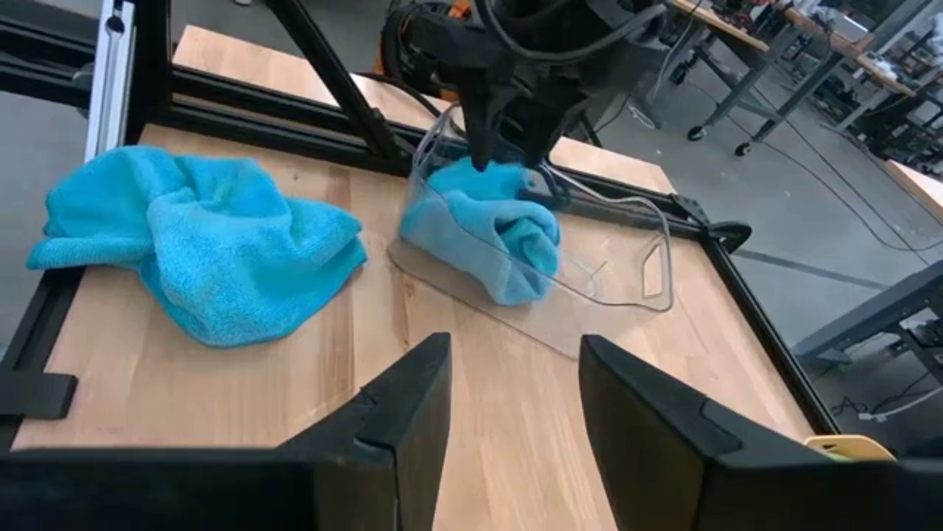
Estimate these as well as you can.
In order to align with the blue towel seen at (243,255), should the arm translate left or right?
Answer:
left
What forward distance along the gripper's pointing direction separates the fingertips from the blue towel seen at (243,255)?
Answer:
19.9 cm
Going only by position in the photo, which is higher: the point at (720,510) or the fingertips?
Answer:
the fingertips
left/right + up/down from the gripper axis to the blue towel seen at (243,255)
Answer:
left: 16.4 cm, down: 4.7 cm
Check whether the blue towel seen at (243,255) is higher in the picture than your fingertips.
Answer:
yes
